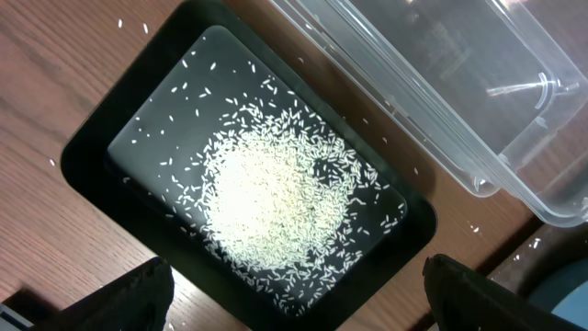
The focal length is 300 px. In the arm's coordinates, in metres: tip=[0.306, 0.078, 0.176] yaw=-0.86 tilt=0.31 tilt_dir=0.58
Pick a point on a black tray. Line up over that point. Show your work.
Black tray: at (95, 174)
Where the gripper would land: (286, 172)
Error right in the picture ≈ -0.169 m
Error up in the picture ≈ -0.002 m
Picture right, in the arm's axes = (cos(yaw), sin(yaw)) = (cos(-0.86), sin(-0.86)) = (0.652, -0.758)
Picture up, in the arm's axes = (-sin(yaw), cos(yaw)) = (0.758, 0.652)
Move = error right × picture right + error up × picture up = -0.169 × (0.652, -0.758) + (-0.002) × (0.758, 0.652) = (-0.112, 0.127) m
Target = tip + move = (0.306, 0.078) + (-0.112, 0.127) = (0.194, 0.205) m
Length of the move = √((-0.112)² + 0.127²) = 0.169 m
Lined up already (within 0.02 m)? 0.169 ≥ 0.02, so no
